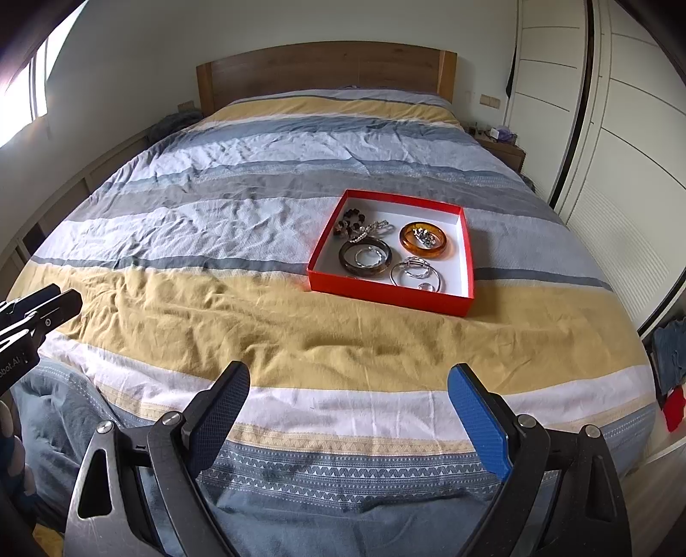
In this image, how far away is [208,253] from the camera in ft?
1.247

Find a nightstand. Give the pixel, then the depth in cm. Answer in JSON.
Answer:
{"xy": [501, 148], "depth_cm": 134.3}

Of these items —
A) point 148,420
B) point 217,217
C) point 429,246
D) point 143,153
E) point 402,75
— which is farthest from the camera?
point 402,75

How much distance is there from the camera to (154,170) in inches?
28.24

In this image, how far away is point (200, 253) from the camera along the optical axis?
1.248ft

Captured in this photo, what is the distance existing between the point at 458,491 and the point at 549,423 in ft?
0.436

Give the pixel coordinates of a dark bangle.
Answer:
(364, 267)

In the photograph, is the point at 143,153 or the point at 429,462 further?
the point at 143,153

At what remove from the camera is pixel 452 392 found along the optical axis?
10.2cm

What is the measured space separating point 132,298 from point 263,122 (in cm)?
113.6

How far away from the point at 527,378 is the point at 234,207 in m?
0.561

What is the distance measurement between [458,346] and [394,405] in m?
0.101

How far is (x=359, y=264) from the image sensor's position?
36.7cm

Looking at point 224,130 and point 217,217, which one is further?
point 224,130

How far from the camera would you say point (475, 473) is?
0.530 feet

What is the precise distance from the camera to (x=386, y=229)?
41.9cm

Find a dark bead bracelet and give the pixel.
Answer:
(348, 226)

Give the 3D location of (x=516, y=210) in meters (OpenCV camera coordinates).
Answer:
(0.380, -0.186, 0.494)

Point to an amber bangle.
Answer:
[424,249]

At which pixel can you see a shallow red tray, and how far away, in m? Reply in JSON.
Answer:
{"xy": [388, 297], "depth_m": 0.309}

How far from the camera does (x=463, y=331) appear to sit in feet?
0.920

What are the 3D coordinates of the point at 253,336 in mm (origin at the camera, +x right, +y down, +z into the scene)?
(-110, 51, 286)
